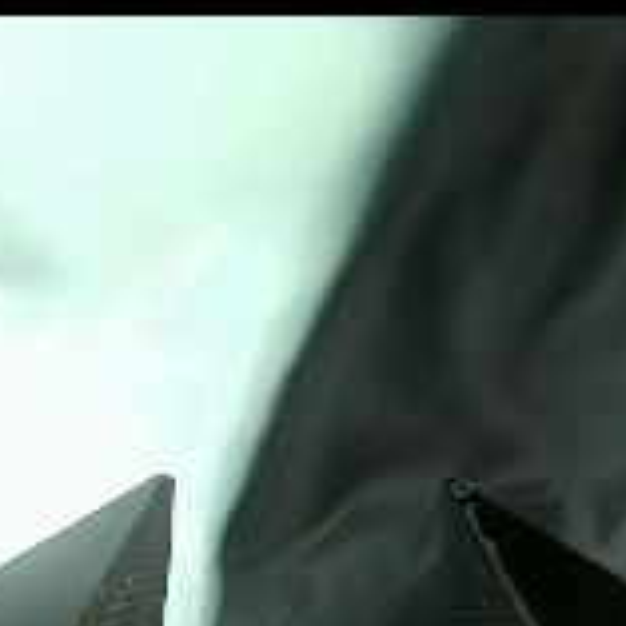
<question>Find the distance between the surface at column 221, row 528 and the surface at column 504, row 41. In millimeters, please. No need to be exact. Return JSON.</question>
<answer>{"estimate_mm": 144}</answer>
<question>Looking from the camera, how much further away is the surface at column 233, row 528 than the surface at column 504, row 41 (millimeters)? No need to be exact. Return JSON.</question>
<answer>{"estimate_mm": 38}</answer>
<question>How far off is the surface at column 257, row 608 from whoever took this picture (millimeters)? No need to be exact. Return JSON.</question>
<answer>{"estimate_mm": 300}</answer>
